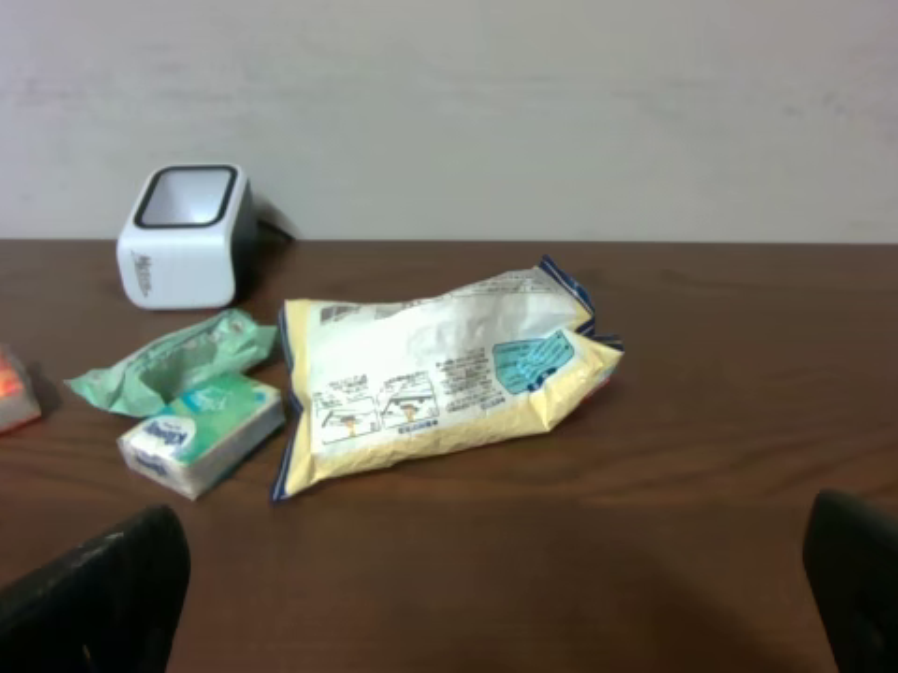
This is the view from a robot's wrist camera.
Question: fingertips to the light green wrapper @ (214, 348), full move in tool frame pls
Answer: left: 17.7 cm, down: 10.0 cm, forward: 28.0 cm

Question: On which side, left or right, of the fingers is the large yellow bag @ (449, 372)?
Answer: left

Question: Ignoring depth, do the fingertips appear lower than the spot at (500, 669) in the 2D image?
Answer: no

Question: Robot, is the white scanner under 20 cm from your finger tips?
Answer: no

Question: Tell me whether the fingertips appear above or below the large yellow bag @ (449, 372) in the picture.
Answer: below

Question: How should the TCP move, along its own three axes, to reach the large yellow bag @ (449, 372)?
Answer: left: 2.0 cm, down: 8.6 cm, forward: 22.1 cm

